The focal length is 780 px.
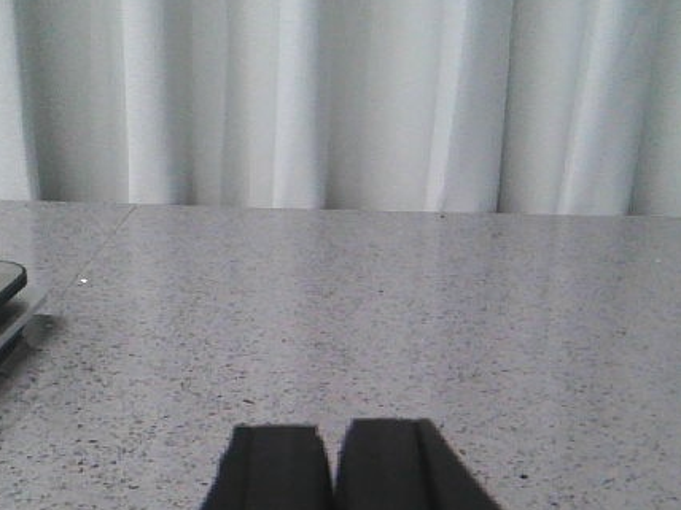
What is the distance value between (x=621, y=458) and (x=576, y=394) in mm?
56

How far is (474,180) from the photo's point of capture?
721 mm

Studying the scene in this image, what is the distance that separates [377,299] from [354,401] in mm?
136

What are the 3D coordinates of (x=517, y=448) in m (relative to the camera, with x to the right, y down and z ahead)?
(0.075, 0.083, 0.335)

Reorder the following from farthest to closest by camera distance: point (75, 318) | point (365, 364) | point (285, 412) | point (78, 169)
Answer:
1. point (78, 169)
2. point (75, 318)
3. point (365, 364)
4. point (285, 412)

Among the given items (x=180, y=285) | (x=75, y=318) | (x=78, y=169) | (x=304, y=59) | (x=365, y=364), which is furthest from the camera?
(x=78, y=169)

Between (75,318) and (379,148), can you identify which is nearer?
(75,318)

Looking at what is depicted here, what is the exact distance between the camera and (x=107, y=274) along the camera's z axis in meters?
0.521

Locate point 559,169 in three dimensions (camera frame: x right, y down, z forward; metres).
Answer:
(0.201, -0.079, 0.734)

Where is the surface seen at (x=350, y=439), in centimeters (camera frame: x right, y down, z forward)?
(0.1, 2.5, 10.6)

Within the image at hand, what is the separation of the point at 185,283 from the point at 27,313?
0.415ft

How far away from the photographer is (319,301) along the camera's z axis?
0.490 m

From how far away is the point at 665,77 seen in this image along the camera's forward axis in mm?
715

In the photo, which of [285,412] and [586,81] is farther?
[586,81]

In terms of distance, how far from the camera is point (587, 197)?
728 millimetres

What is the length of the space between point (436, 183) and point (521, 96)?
10.9cm

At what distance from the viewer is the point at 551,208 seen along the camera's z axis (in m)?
0.740

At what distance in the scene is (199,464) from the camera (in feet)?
1.023

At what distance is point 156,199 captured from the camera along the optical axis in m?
0.705

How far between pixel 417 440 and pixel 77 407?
28.2 centimetres

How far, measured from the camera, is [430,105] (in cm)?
71.1

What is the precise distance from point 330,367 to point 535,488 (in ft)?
0.418
